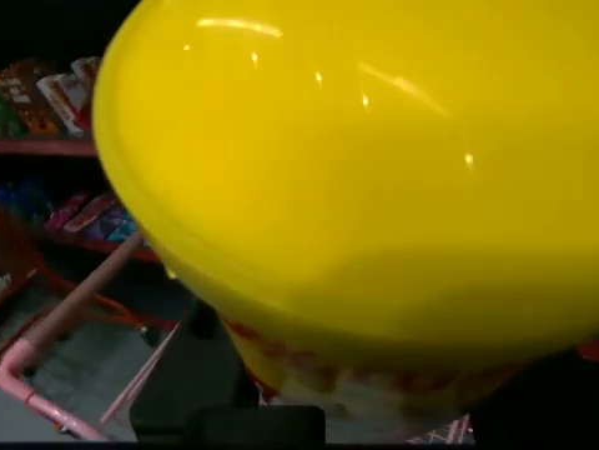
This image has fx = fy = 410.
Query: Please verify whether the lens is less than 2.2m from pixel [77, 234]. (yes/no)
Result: Yes
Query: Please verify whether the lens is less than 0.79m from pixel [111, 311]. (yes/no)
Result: No
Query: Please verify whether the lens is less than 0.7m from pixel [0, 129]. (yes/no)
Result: No
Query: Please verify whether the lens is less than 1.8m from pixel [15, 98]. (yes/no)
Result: Yes
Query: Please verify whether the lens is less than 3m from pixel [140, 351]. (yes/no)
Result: Yes
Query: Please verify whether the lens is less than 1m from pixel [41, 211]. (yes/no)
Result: No
